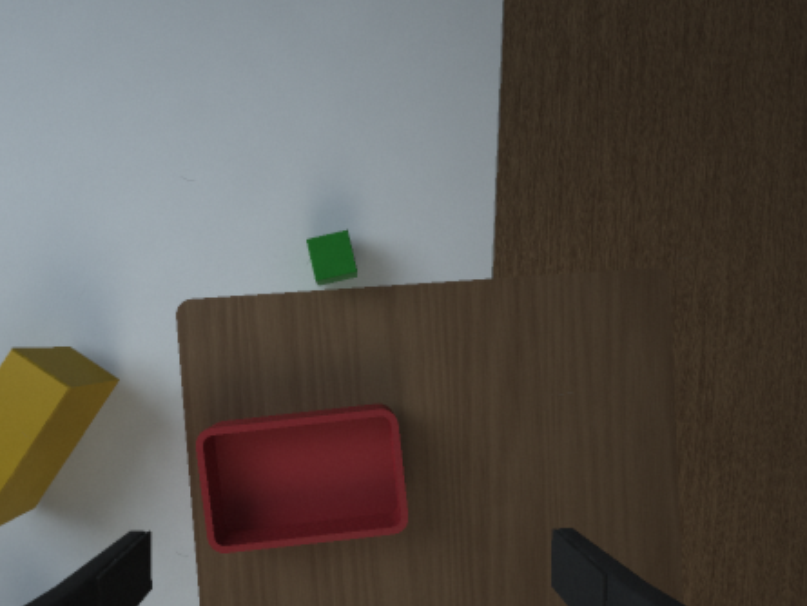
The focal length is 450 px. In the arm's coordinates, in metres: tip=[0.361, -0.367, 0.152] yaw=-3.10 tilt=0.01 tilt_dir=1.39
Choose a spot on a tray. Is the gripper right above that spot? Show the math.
Tray: at (301, 478)
Where the gripper would land: (352, 414)
Error right in the picture: about -0.045 m
Error up in the picture: about -0.062 m
Picture right, in the arm's axes = (cos(yaw), sin(yaw)) = (cos(-3.10), sin(-3.10)) = (-0.999, -0.042)
Picture up, in the arm's axes = (-sin(yaw), cos(yaw)) = (0.042, -0.999)
Move = error right * picture right + error up * picture up = -0.045 * (-0.999, -0.042) + (-0.062) * (0.042, -0.999) = (0.042, 0.064) m
Target = tip + move = (0.361, -0.367) + (0.042, 0.064) = (0.403, -0.303) m
Length of the move = sqrt(0.042^2 + 0.064^2) = 0.077 m
Lined up (within 0.02 m)? 0.077 >= 0.02, so no
